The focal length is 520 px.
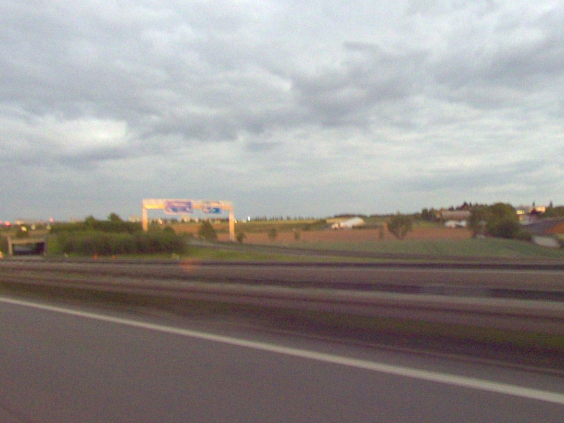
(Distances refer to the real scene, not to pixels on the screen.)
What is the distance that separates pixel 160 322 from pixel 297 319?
3.53 m

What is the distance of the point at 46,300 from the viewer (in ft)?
60.8

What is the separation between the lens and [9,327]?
1201cm

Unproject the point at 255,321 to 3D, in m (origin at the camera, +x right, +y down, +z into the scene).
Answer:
(-0.53, 2.33, 11.36)

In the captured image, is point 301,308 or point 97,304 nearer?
point 301,308

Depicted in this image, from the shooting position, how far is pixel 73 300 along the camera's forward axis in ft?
60.0

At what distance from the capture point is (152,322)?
12114 mm

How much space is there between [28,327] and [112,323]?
1.66 metres

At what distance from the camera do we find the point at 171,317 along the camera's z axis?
13786 mm

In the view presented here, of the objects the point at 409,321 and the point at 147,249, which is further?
the point at 147,249

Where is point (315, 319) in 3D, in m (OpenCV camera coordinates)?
(0.65, 1.98, 9.77)

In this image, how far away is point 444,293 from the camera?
1042 cm

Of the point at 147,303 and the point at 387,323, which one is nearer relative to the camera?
the point at 387,323

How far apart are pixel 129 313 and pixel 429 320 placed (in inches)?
352

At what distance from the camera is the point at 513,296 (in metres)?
9.20

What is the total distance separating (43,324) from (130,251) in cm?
7271

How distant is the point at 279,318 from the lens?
10.8 metres

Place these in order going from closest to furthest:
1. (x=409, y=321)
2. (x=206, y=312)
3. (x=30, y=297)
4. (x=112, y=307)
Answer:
(x=409, y=321) → (x=206, y=312) → (x=112, y=307) → (x=30, y=297)

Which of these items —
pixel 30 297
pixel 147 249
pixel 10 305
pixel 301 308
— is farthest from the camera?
pixel 147 249

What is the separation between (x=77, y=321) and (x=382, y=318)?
8.40 meters

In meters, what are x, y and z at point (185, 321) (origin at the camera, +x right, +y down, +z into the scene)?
(-2.25, 2.55, 12.66)

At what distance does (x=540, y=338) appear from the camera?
22.9 ft

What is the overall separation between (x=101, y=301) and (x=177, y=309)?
3285mm
